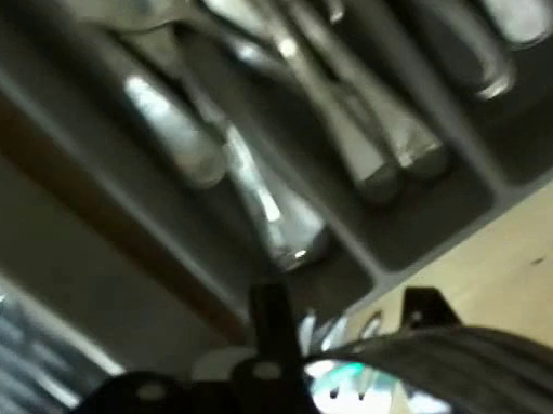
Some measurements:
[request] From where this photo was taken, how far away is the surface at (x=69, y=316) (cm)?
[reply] About 26.6 cm from the camera.
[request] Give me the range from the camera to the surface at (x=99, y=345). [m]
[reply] Somewhere near 0.268 m.
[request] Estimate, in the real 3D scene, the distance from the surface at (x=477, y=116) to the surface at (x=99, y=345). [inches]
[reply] Best guess: 7.5 in.
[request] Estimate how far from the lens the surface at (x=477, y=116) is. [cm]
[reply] I'd estimate 35.3 cm.
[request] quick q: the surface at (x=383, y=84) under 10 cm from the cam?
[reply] nope
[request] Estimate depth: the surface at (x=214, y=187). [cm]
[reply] I'd say 37.2 cm.
